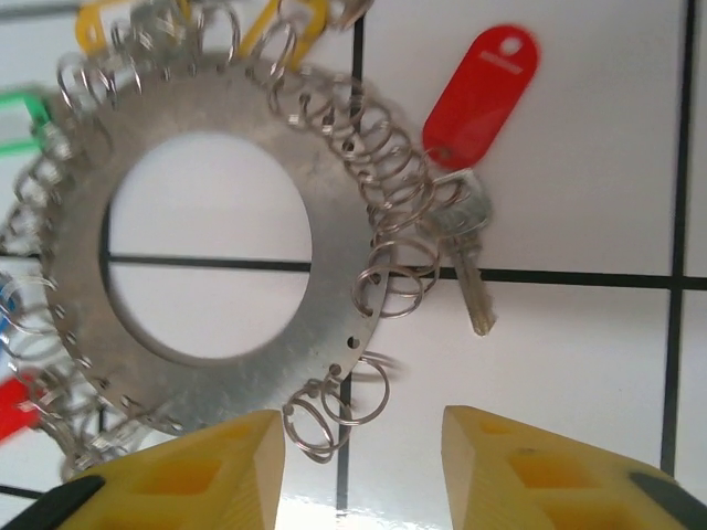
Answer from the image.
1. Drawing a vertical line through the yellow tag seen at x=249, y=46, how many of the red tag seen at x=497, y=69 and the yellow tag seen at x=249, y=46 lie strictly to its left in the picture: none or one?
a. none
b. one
a
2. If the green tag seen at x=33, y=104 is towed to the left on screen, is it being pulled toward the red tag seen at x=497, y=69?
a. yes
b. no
b
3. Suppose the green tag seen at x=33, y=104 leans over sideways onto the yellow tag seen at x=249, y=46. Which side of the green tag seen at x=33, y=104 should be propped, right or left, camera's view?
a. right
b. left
a
